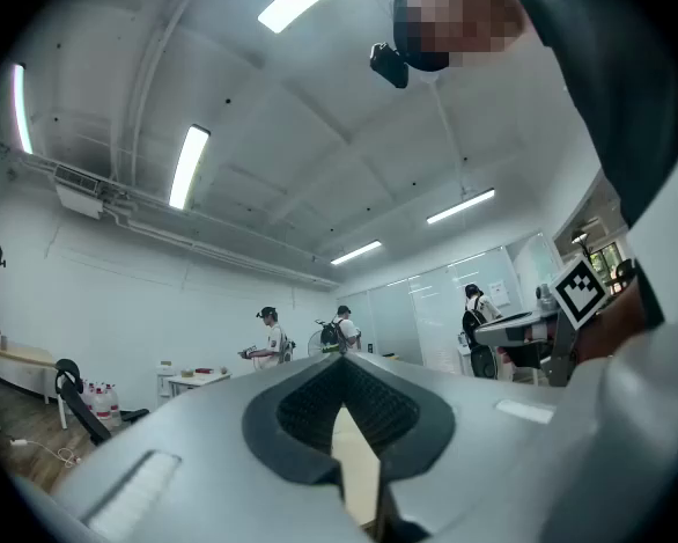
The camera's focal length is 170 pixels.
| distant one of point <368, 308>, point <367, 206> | point <368, 308> |
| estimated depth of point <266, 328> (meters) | 3.57 |
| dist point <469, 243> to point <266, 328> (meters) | 4.90 |
